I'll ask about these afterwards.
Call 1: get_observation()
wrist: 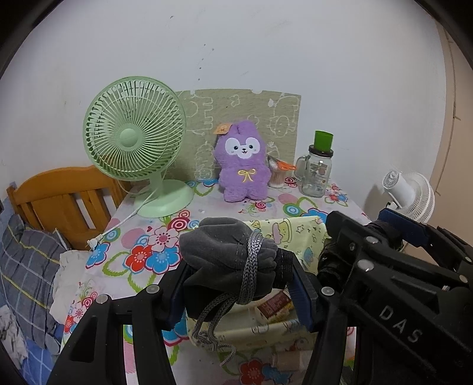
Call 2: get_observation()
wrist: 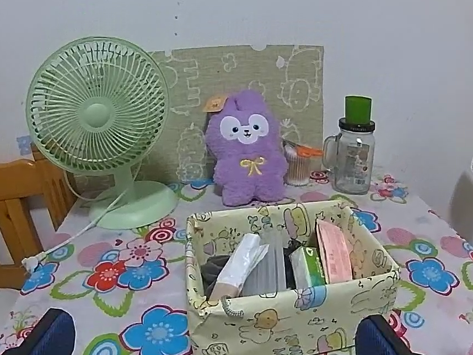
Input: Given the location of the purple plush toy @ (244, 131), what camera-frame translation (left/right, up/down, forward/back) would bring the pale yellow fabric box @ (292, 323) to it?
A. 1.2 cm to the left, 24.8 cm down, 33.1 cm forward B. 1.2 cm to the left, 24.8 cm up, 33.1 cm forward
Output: B
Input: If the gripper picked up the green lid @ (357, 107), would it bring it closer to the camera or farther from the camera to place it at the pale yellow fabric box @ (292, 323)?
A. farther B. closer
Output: B
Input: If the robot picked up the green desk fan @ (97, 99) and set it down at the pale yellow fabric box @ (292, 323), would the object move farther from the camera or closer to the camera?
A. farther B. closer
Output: B
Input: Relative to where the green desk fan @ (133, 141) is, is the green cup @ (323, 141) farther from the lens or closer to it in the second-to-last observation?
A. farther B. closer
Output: A
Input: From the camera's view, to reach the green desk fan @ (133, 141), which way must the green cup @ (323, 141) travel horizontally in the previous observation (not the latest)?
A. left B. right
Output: A
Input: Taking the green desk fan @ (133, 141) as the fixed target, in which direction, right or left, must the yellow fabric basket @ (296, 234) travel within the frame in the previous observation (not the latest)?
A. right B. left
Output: B
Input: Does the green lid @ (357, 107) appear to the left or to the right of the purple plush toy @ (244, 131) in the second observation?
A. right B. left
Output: A
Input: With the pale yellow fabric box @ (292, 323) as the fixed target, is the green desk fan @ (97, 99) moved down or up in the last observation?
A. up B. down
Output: B
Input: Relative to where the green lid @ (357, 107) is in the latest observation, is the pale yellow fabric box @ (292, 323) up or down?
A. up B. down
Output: B
